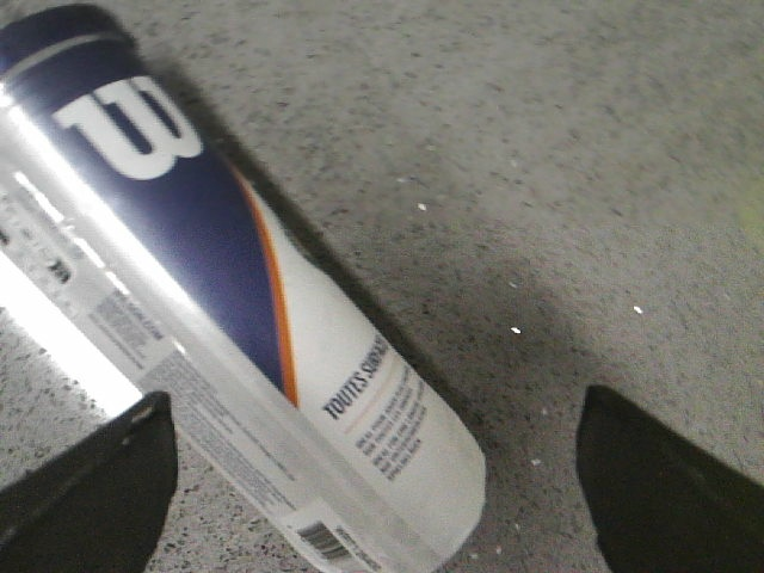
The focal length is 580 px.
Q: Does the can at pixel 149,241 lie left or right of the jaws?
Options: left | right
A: left
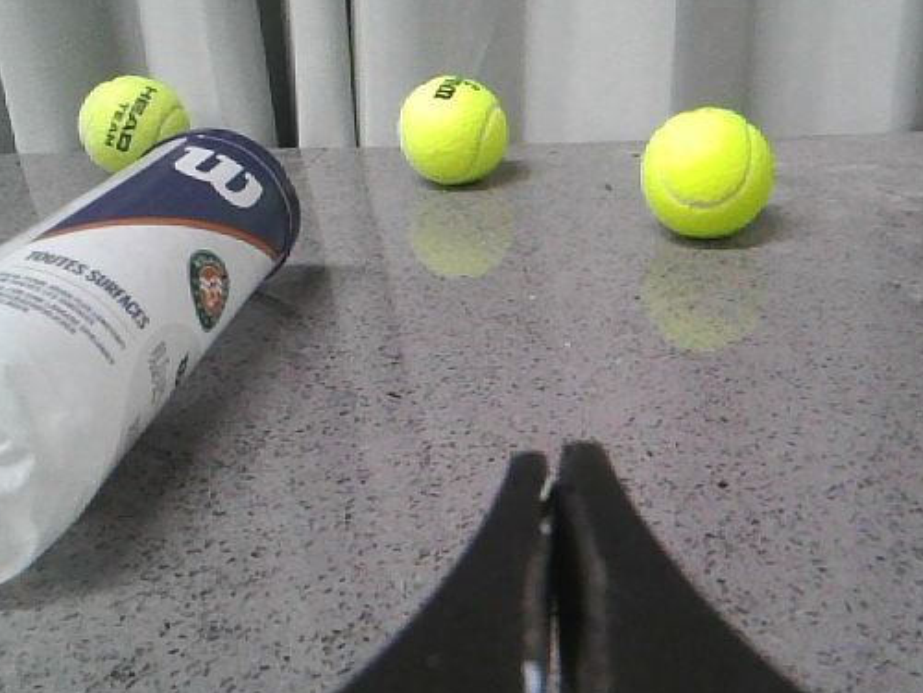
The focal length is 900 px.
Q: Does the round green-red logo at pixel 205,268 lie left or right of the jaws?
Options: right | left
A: left
